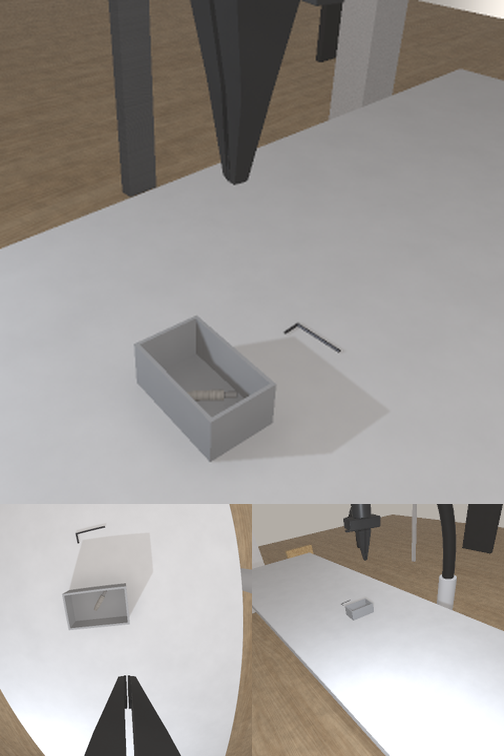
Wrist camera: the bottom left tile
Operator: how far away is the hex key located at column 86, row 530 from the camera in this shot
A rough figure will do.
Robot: 30 centimeters
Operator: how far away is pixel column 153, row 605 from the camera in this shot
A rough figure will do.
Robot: 35 centimeters
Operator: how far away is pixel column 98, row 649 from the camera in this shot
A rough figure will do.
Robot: 38 centimeters
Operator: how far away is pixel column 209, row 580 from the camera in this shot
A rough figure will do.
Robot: 33 centimeters
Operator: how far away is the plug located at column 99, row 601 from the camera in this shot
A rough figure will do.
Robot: 34 centimeters
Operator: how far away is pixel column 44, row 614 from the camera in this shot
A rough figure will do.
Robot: 35 centimeters
